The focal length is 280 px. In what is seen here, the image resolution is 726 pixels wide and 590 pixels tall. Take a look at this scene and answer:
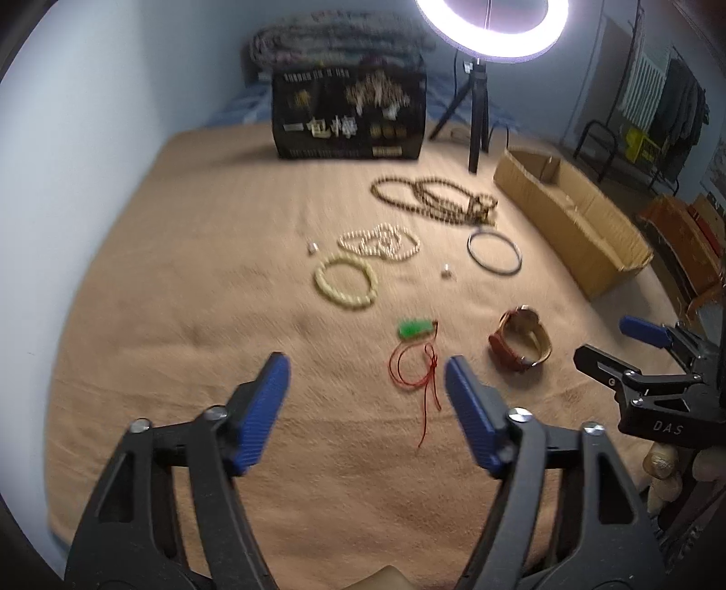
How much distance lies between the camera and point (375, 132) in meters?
0.388

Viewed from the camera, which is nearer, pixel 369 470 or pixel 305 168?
pixel 369 470

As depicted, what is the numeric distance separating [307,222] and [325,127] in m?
0.182

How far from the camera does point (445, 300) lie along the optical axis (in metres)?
0.260

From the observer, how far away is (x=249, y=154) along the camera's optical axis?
415 millimetres

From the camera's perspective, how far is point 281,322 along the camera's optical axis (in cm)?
23.6

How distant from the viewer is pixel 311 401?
199 millimetres

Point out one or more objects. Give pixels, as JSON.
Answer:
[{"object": "red cord", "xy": [432, 365]}, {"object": "white bead strand", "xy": [379, 242]}, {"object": "pale bead bracelet", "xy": [346, 283]}, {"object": "ring light", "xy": [492, 27]}]

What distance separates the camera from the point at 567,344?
23.4cm

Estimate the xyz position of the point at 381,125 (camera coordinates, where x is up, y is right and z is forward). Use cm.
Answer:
(24.8, 2.8, 38.2)

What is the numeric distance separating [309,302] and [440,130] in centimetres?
44.8

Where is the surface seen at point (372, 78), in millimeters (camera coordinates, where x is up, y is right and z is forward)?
(307, 13, 331)

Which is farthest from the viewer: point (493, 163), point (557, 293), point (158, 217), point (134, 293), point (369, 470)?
point (493, 163)

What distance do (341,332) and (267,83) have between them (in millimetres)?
1108

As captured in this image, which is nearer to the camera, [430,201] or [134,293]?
[134,293]

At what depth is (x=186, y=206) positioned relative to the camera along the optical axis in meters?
0.327

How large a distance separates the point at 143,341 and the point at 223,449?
23.2 centimetres

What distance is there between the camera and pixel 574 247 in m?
0.273
